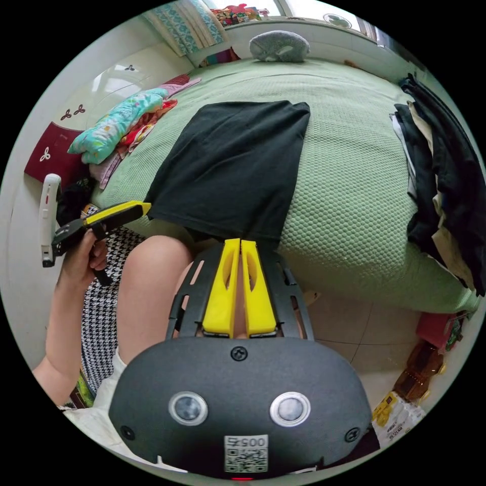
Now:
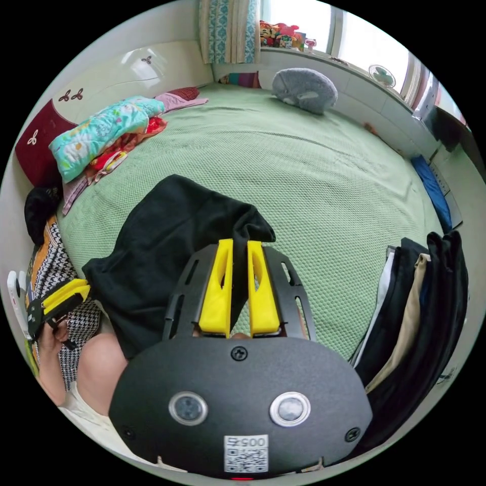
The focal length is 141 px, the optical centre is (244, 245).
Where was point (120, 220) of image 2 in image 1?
[172, 145]
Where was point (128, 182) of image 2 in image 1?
[167, 130]
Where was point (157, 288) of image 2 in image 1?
[226, 148]
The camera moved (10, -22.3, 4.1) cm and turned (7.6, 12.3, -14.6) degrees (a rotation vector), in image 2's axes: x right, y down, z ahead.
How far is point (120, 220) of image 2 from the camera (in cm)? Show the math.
In image 1: (172, 145)
Lens distortion: too large to triangulate
Depth by eye ~ 25.2 cm
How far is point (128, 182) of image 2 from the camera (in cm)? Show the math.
In image 1: (167, 130)
Lens distortion: too large to triangulate
Depth by eye ~ 29.3 cm
